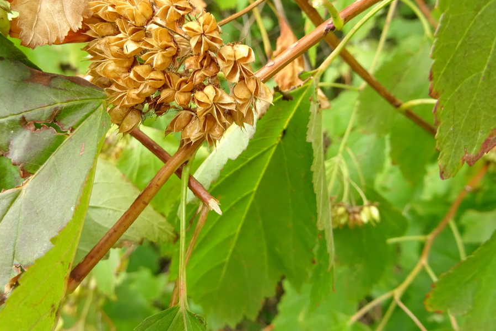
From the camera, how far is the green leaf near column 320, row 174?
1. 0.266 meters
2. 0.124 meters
2. 0.124 meters
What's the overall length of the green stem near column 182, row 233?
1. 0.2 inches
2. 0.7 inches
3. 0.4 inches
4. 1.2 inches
4. 1.2 inches
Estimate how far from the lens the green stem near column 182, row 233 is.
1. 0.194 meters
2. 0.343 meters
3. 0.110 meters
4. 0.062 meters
3. 0.110 meters
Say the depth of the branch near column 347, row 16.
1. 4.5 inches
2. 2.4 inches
1. 4.5 inches
